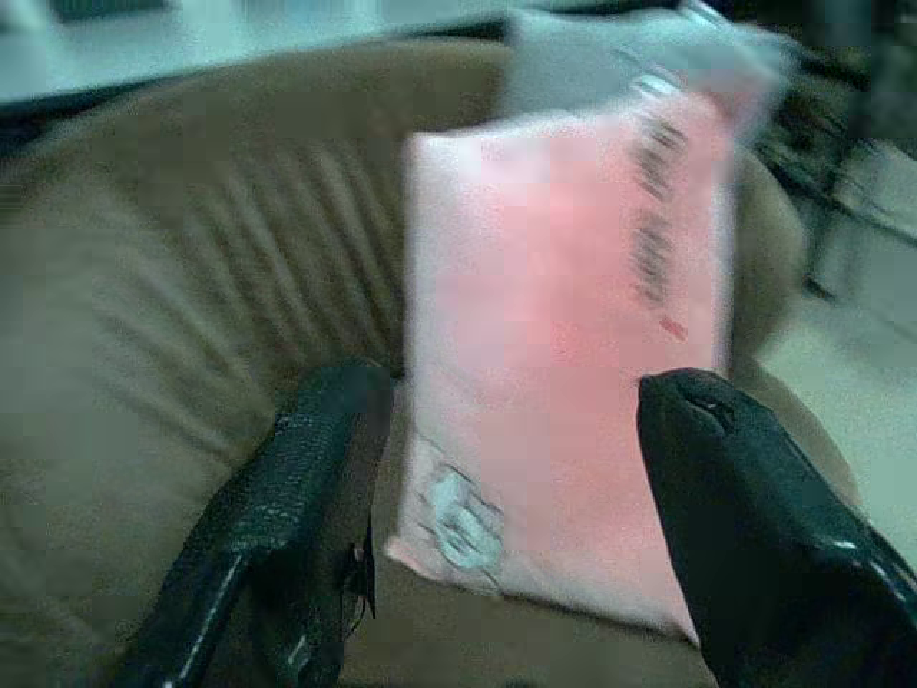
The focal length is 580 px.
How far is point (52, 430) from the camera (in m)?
0.423
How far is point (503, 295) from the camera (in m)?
0.438
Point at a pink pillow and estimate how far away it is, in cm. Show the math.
Position in the image: (559, 330)
Edges: (548, 600), (575, 112)
Apparent size = sqrt((575 - 548)^2 + (600 - 112)^2) = 489 px
Actual size: about 37.9 cm
Distance from the camera = focal length * actual size / apparent size = 580 * 37.9 / 489 = 45.0 cm
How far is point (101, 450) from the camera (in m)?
0.449
